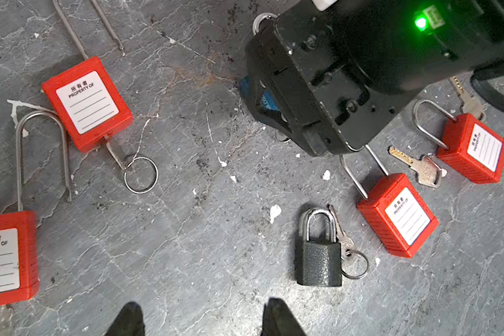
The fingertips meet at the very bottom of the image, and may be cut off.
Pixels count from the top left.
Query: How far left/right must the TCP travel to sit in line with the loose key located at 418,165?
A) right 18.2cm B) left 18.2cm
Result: A
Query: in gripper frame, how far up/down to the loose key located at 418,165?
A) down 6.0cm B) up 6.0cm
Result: A
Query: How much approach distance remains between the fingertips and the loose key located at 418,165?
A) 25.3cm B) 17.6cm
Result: B
